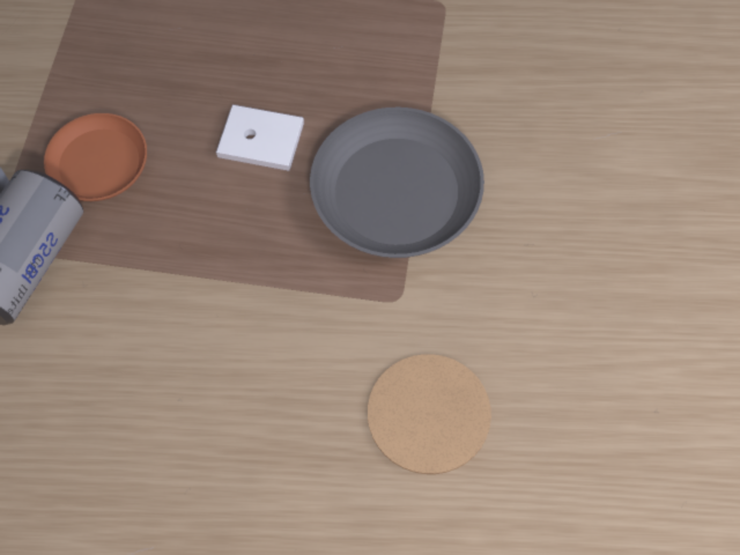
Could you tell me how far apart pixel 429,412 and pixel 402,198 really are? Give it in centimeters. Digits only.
20
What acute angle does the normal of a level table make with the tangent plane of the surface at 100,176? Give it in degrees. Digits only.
90
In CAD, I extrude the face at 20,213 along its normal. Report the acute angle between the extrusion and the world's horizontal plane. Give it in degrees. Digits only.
79
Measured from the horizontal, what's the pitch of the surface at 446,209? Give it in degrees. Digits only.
1
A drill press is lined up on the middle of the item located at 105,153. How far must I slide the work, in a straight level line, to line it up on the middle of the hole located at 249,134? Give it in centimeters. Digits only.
14
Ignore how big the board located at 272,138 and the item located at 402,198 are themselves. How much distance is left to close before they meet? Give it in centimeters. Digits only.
3
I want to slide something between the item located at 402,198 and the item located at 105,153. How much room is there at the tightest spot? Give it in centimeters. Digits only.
15
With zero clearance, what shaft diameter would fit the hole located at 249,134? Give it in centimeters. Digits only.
1
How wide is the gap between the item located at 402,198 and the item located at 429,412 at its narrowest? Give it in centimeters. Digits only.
9
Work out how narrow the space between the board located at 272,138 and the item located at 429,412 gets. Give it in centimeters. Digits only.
21
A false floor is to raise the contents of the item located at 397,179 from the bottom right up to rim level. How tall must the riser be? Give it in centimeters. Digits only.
2
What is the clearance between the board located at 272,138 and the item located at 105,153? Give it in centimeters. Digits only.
6
